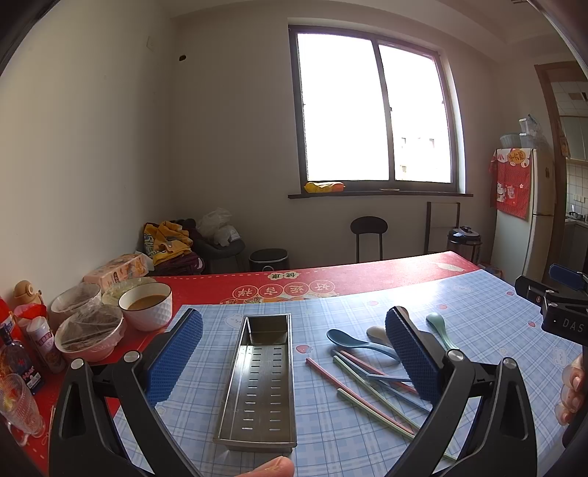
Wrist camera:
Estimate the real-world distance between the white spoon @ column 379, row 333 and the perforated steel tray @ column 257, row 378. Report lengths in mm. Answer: 234 millimeters
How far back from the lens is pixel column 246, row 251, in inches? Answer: 56.5 inches
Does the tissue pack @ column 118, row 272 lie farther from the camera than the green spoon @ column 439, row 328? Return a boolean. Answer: True
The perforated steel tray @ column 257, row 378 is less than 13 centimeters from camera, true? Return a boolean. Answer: False
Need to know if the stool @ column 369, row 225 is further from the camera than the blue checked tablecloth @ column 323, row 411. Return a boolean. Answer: True
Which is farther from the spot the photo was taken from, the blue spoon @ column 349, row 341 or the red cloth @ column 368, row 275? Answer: The red cloth
